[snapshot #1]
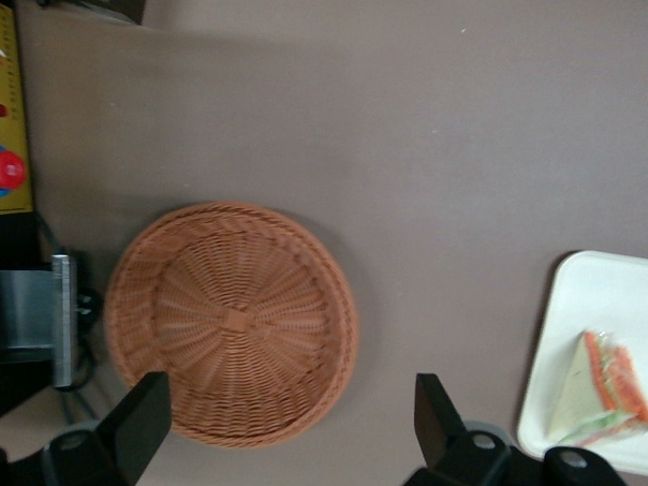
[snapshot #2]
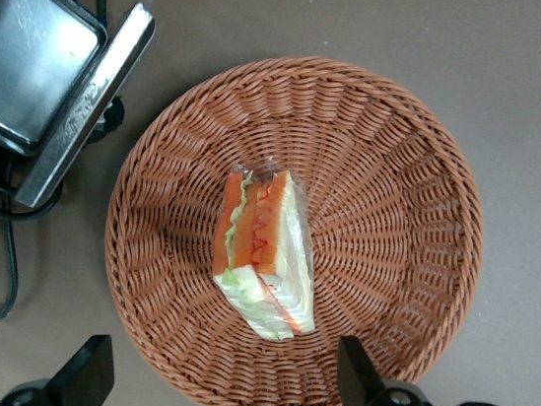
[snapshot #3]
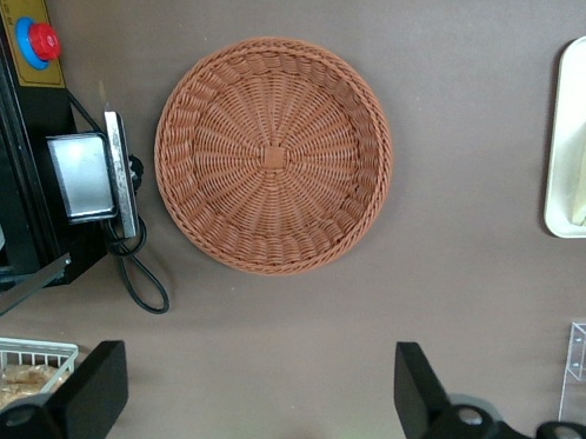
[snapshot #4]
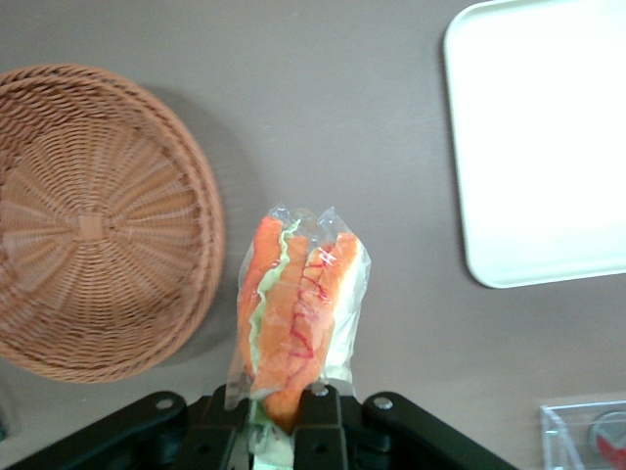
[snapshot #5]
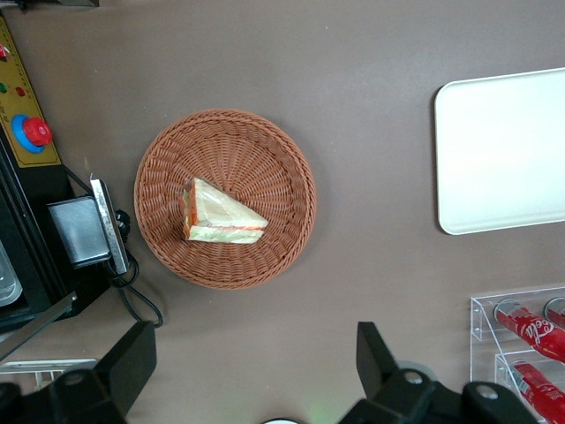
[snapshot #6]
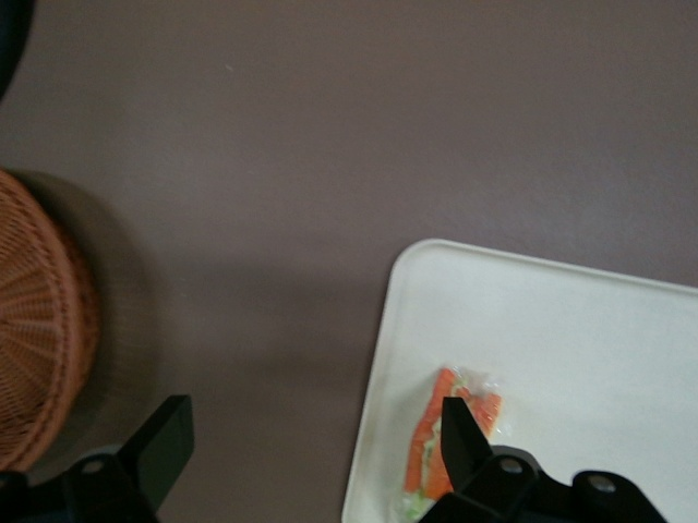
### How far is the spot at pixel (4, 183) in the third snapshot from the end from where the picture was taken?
Depth: 386 millimetres.

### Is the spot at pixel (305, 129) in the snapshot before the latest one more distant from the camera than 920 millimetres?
Nope.

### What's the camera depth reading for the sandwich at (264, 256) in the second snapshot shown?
218 millimetres or so.

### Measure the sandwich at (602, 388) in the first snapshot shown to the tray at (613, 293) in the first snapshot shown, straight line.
They're about 121 millimetres apart.

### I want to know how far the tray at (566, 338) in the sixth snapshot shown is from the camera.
Roughly 316 millimetres from the viewpoint.

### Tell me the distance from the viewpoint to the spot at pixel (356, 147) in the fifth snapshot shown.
Close to 590 millimetres.

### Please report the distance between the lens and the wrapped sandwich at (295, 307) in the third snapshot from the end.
That's 136 millimetres.

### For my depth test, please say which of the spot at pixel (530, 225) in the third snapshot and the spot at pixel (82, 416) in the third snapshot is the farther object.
The spot at pixel (530, 225) in the third snapshot is farther.

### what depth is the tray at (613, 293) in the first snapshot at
It's about 487 millimetres away.

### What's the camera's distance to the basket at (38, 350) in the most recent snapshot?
The camera is 371 millimetres from the basket at (38, 350) in the most recent snapshot.

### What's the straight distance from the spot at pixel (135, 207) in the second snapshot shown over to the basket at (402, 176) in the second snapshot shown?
Close to 223 millimetres.

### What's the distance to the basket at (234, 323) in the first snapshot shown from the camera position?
507 millimetres, roughly.

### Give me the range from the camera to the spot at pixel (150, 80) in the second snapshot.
The depth is 326 millimetres.

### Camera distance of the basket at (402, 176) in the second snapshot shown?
Somewhere near 333 millimetres.

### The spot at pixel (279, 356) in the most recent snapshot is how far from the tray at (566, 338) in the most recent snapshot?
I get 227 millimetres.

